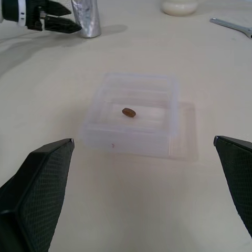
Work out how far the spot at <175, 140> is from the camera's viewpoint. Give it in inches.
8.9 in.
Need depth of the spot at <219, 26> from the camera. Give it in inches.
Looks like 18.1 in.
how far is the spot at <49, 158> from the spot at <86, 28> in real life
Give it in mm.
402 mm
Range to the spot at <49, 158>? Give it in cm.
Somewhere near 7.4 cm.
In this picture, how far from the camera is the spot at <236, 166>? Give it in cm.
8.4 cm from the camera.
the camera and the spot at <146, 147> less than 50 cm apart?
yes
